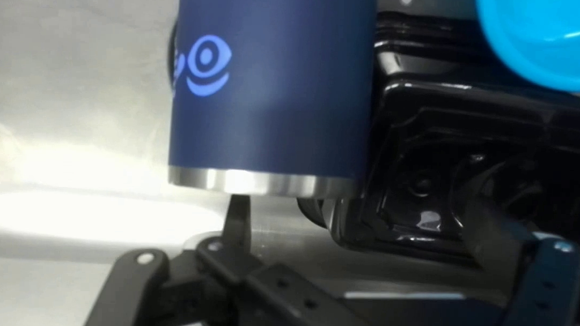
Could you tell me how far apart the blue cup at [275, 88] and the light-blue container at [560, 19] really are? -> The segment joining the blue cup at [275, 88] and the light-blue container at [560, 19] has a length of 172 millimeters.
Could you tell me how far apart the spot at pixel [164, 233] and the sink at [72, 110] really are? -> The segment joining the spot at pixel [164, 233] and the sink at [72, 110] has a length of 99 millimeters.
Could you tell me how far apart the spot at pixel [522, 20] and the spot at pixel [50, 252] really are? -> The segment joining the spot at pixel [522, 20] and the spot at pixel [50, 252] has a length of 318 millimeters.
